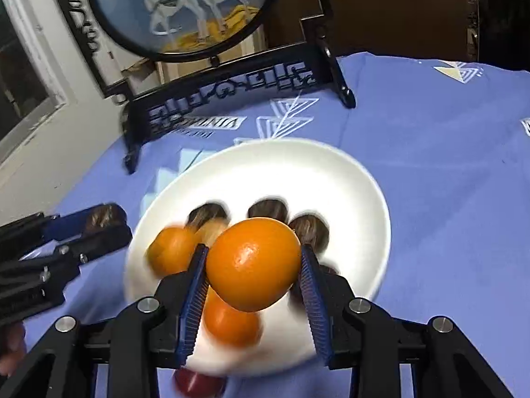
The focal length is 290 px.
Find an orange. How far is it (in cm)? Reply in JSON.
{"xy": [254, 258], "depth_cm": 10.3}
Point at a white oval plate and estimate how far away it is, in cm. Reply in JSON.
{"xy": [316, 178], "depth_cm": 30.4}
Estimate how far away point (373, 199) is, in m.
0.242
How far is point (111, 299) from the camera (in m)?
0.274
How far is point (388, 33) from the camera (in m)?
0.904
